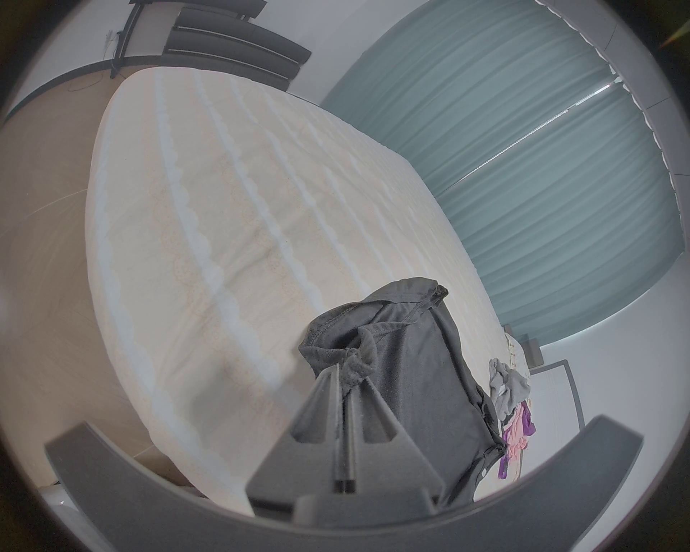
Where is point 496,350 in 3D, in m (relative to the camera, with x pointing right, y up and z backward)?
(0.714, -0.353, -0.687)

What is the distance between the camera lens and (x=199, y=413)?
8.4 cm

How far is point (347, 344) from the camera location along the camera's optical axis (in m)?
0.175

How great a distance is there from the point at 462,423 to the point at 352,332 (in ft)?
1.084

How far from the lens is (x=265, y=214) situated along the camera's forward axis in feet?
0.601

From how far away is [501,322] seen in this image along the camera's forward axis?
4.528ft

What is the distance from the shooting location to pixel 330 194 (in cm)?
27.8

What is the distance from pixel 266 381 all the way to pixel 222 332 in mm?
48

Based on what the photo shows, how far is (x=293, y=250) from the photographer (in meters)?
0.190

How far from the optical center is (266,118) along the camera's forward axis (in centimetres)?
25.8

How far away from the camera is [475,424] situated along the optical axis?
29.7cm

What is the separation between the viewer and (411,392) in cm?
20.6

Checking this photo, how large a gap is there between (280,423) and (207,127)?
0.335 meters

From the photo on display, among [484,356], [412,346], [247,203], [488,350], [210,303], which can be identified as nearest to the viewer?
[210,303]

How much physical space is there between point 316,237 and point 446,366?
1.058 feet

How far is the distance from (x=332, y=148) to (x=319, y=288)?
347 mm

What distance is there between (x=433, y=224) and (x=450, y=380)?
1.935ft

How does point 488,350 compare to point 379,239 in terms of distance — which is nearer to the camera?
point 379,239

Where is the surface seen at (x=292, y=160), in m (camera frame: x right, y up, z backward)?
(-0.080, 0.179, -0.254)

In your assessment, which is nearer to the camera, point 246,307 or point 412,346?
point 246,307

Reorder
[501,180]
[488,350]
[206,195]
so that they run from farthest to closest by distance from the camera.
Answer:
[501,180], [488,350], [206,195]

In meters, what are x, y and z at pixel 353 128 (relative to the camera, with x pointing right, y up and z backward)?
(0.038, 0.593, -0.631)
